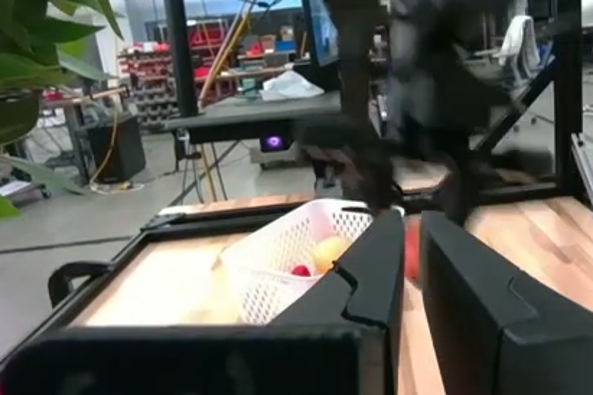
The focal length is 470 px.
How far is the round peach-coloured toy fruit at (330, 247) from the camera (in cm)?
61.9
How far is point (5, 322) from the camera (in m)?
2.079
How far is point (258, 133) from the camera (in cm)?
113.0
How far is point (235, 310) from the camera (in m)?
0.555
